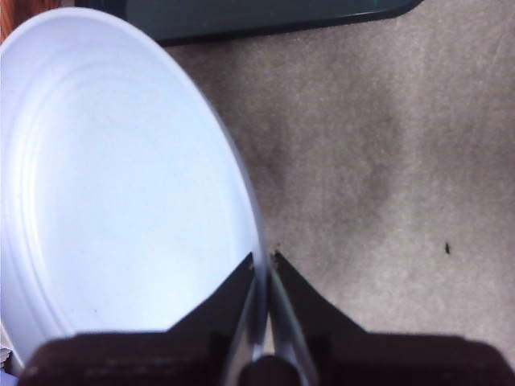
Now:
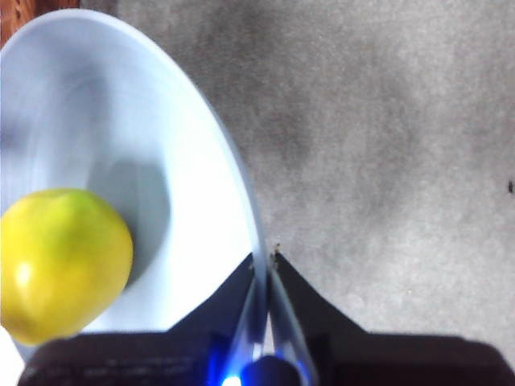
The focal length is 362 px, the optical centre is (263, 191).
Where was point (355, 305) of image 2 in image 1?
hidden
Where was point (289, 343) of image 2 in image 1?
on the gripper
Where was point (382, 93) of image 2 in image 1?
[334, 162]
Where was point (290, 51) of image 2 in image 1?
[254, 121]
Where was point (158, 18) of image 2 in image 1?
hidden
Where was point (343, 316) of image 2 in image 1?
on the gripper
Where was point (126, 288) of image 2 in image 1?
hidden
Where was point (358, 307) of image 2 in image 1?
hidden
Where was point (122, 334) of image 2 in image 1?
on the gripper
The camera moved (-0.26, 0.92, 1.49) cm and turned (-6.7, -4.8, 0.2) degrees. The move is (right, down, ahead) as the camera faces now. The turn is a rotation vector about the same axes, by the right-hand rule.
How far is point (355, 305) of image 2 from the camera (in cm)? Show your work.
In image 1: hidden, so can't triangulate
Depth by eye ≈ 20.3 cm
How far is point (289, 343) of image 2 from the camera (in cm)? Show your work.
In image 1: it moves with the camera, so can't triangulate
Depth by eye ≈ 9.2 cm
